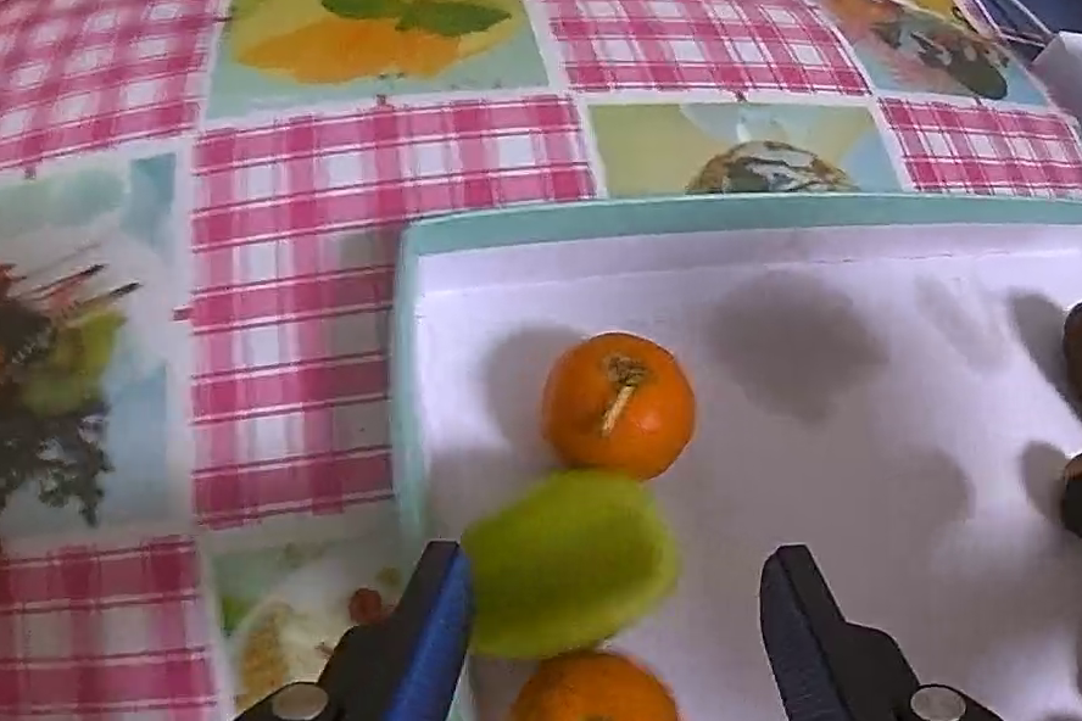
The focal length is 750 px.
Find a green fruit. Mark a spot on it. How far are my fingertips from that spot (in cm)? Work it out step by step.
Where the fingertips would meet: pixel (607, 556), depth ≈ 13.1 cm
Green fruit: pixel (580, 558), depth ≈ 14.6 cm
Ahead = object depth − fingertip depth = 14.6 − 13.1 = 1.5 cm
Right of the fingertips ≈ -0.5 cm
Down from the fingertips ≈ 0.5 cm
Distance = √(ahead² + right² + down²) = √(1.5² + (-0.5)² + 0.5²) = 1.7 cm
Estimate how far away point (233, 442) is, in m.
0.176
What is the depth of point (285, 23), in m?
0.235
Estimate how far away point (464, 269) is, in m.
0.196
